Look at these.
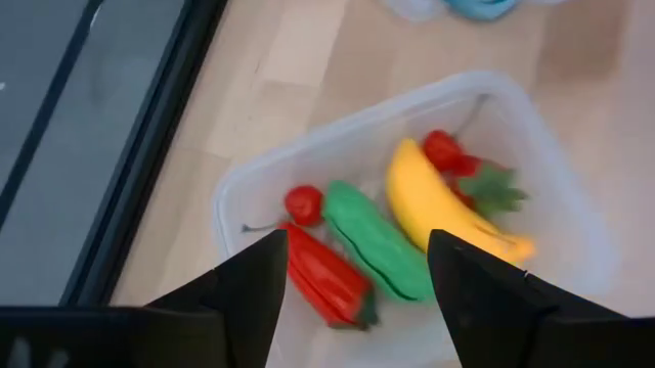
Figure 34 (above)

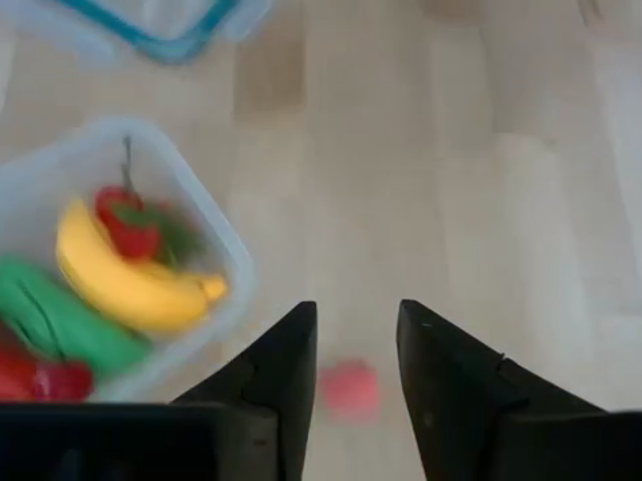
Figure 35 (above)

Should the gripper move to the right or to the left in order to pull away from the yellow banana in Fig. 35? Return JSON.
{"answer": "right"}
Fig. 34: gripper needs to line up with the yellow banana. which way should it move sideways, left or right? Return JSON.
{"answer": "right"}
